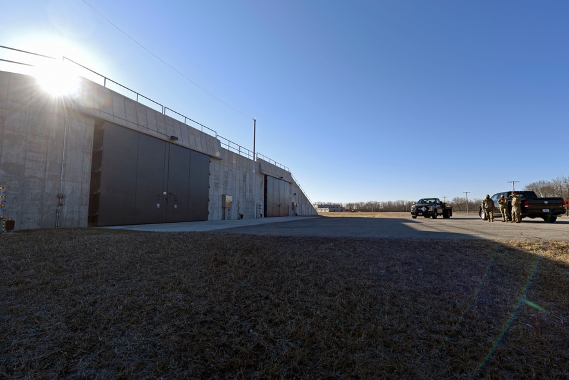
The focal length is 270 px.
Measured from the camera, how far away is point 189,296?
391 centimetres

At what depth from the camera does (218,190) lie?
2195 cm

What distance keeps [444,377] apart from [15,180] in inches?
560

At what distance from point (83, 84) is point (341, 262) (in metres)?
14.0

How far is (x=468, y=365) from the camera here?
7.86 feet

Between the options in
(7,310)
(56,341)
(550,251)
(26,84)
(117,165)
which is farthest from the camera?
(117,165)

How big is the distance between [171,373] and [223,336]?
2.02ft

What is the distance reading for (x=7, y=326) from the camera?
3.26 metres

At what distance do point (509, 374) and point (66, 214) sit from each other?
14741mm

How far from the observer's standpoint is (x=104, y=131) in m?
13.4

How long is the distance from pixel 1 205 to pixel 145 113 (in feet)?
26.7

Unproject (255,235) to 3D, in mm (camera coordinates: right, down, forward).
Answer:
(-889, 1427, 8530)

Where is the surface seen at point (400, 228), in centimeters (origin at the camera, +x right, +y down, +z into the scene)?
(484, 161, 1118)

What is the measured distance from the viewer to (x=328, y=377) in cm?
236

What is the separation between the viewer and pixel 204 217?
66.4 feet

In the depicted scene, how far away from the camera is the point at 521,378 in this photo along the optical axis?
2247 mm

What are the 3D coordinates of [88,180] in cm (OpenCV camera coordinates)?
(-897, -41, 1288)

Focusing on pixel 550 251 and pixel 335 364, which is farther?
pixel 550 251

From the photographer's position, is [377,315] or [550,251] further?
[550,251]

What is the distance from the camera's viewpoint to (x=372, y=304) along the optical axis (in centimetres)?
352

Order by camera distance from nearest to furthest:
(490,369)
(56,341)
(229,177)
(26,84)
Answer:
1. (490,369)
2. (56,341)
3. (26,84)
4. (229,177)

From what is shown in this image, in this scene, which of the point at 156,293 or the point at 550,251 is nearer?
the point at 156,293

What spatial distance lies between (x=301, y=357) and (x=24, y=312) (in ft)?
11.8
